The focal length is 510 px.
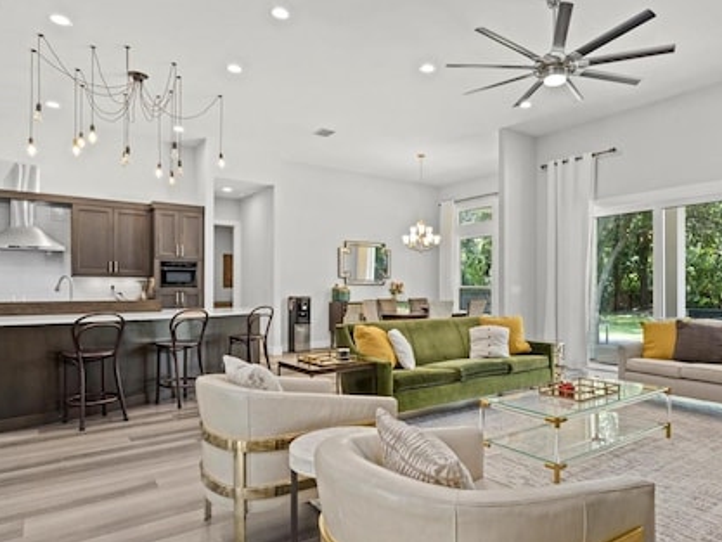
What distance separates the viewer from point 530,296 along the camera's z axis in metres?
7.46

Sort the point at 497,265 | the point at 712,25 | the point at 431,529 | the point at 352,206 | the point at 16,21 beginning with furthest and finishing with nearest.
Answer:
1. the point at 352,206
2. the point at 497,265
3. the point at 16,21
4. the point at 712,25
5. the point at 431,529

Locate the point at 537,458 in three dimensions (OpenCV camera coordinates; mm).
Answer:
(1028, 1083, 2777)

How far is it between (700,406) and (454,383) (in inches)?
99.3

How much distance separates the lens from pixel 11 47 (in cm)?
554

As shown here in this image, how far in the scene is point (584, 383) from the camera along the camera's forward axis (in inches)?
150

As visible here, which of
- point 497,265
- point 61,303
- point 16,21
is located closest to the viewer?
point 16,21

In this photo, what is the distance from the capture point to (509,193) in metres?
7.35

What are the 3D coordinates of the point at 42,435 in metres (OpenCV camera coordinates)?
(-2.57, 1.36, 4.55)

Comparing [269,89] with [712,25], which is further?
[269,89]

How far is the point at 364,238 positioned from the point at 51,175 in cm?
509

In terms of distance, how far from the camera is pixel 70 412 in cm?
506

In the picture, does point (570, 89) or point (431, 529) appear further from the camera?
point (570, 89)

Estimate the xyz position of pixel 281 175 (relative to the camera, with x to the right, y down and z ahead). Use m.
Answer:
(-1.34, -1.69, 9.37)

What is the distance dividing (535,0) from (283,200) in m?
6.13

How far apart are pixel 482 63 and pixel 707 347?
368cm

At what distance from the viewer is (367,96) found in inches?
248

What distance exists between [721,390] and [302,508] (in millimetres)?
3746

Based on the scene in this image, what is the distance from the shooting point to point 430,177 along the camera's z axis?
10.5 meters

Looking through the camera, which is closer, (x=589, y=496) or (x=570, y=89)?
(x=589, y=496)

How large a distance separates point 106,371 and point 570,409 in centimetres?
438

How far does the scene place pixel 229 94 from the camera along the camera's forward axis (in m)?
6.48

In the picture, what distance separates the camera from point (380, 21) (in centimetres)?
454
